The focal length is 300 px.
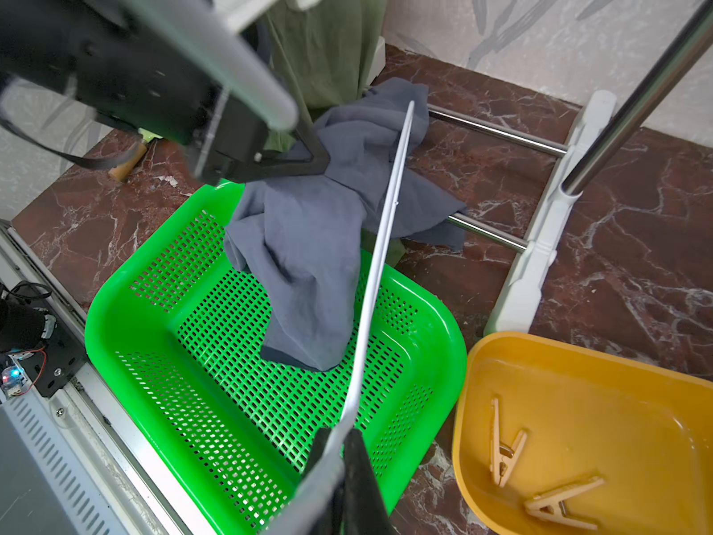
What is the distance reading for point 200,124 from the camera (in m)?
0.165

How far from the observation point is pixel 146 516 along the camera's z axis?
0.324 m

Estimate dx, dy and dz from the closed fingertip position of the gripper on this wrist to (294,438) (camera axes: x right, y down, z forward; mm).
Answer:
(-68, 135, 252)

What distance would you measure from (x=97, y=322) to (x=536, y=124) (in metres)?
0.667

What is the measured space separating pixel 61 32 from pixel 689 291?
59.4cm

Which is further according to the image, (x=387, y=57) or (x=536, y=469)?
(x=387, y=57)

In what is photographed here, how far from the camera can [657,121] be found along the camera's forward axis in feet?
1.611

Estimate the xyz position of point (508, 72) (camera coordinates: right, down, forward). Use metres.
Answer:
(0.268, -0.323, 0.557)

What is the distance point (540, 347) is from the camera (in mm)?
316

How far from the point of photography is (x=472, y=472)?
1.015ft

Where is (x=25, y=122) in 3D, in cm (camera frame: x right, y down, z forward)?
(-62.6, -25.5, 52.4)

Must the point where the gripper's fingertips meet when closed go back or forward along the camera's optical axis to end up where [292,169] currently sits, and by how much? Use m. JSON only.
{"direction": "forward", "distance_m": 0.127}

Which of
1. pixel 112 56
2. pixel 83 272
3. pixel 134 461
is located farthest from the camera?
pixel 83 272

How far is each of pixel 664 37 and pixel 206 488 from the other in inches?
28.84

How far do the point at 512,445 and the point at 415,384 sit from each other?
11.1 cm

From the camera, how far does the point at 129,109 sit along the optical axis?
0.148 m

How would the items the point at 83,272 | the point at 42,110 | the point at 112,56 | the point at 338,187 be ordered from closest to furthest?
1. the point at 112,56
2. the point at 338,187
3. the point at 83,272
4. the point at 42,110

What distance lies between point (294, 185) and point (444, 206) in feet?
0.720

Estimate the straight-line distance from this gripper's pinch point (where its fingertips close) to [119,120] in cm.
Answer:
18.9

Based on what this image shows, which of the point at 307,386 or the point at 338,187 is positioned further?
the point at 307,386

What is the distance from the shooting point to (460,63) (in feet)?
1.939

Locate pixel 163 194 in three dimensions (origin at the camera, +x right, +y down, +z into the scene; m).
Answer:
(-0.344, -0.122, 0.513)

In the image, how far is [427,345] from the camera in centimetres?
32.9

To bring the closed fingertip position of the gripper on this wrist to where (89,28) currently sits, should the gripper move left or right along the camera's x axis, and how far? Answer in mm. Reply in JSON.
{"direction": "left", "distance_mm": 110}

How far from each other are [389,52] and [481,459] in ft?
2.150

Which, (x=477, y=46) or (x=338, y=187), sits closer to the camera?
(x=338, y=187)

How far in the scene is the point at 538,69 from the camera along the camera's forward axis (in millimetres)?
533
